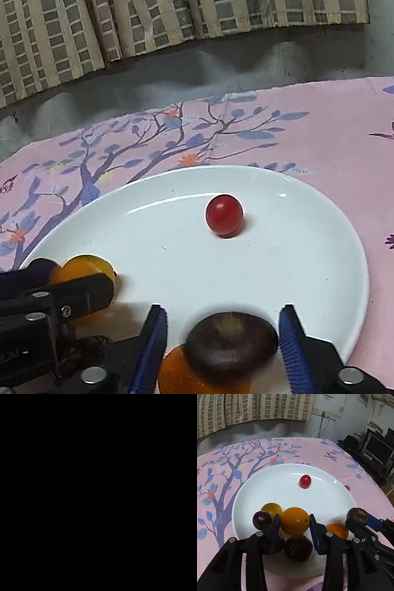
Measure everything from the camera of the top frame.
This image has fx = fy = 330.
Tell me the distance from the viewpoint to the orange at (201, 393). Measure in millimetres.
Looks like 120 mm.
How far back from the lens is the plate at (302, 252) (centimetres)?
That's 21.6 cm.
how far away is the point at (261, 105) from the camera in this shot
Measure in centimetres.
Roughly 49.0 cm from the viewpoint.
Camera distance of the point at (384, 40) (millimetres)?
Close to 803 mm.
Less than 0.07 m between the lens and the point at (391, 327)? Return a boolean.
False
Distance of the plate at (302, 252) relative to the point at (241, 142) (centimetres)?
Somewhere around 21.0 cm.
